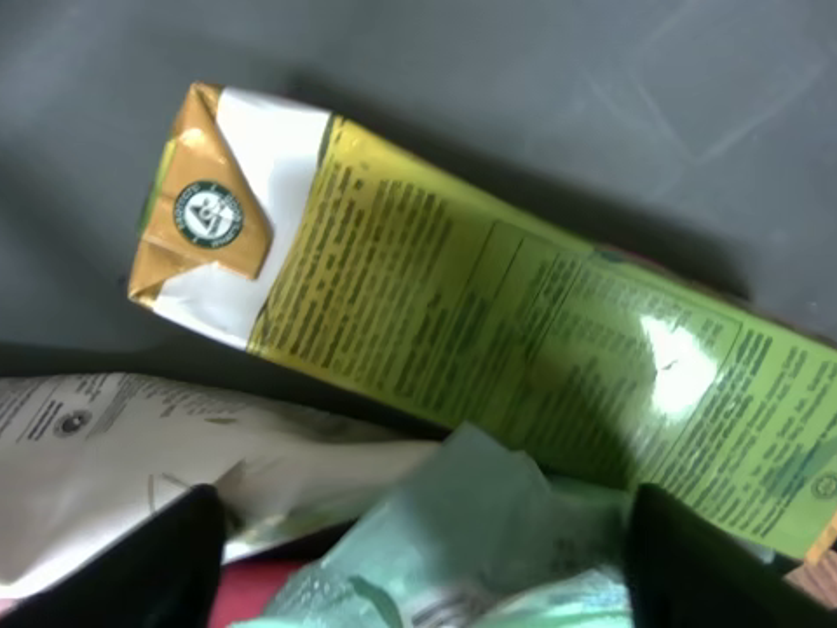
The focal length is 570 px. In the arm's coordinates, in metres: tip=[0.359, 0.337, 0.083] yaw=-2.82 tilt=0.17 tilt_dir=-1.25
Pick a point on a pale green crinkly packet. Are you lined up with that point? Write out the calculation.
Pale green crinkly packet: at (501, 513)
Spot straight below the gripper: (410, 516)
Offset right in the picture ≈ 0.014 m
Offset up in the picture ≈ 0.006 m
Picture right, in the arm's axes = (cos(yaw), sin(yaw)) = (cos(-2.82), sin(-2.82)) = (-0.949, -0.316)
Picture up, in the arm's axes = (-sin(yaw), cos(yaw)) = (0.316, -0.949)
Move = offset right * picture right + offset up * picture up = 0.014 * (-0.949, -0.316) + 0.006 * (0.316, -0.949) = (-0.011, -0.010) m
Target = tip + move = (0.359, 0.337) + (-0.011, -0.010) = (0.348, 0.327) m
Distance to move = sqrt((-0.011)^2 + (-0.010)^2) = 0.015 m
Lined up (within 0.02 m)? 0.015 < 0.02, so yes
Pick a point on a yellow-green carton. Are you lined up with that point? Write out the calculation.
Yellow-green carton: at (555, 332)
Spot straight below the gripper: (410, 516)
Offset right in the picture ≈ 0.026 m
Offset up in the picture ≈ 0.028 m
Picture right, in the arm's axes = (cos(yaw), sin(yaw)) = (cos(-2.82), sin(-2.82)) = (-0.949, -0.316)
Picture up, in the arm's axes = (-sin(yaw), cos(yaw)) = (0.316, -0.949)
Move = offset right * picture right + offset up * picture up = 0.026 * (-0.949, -0.316) + 0.028 * (0.316, -0.949) = (-0.016, -0.035) m
Target = tip + move = (0.359, 0.337) + (-0.016, -0.035) = (0.343, 0.302) m
Distance to move = sqrt((-0.016)^2 + (-0.035)^2) = 0.038 m
Lined up (within 0.02 m)? 0.038 >= 0.02, so no
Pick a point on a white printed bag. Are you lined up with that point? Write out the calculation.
White printed bag: at (30, 443)
Spot straight below the gripper: (410, 516)
Offset right in the picture ≈ -0.084 m
Offset up in the picture ≈ -0.003 m
Picture right, in the arm's axes = (cos(yaw), sin(yaw)) = (cos(-2.82), sin(-2.82)) = (-0.949, -0.316)
Picture up, in the arm's axes = (-sin(yaw), cos(yaw)) = (0.316, -0.949)
Move = offset right * picture right + offset up * picture up = -0.084 * (-0.949, -0.316) + (-0.003) * (0.316, -0.949) = (0.079, 0.029) m
Target = tip + move = (0.359, 0.337) + (0.079, 0.029) = (0.438, 0.366) m
Distance to move = sqrt(0.079^2 + 0.029^2) = 0.084 m
Lined up (within 0.02 m)? 0.084 >= 0.02, so no
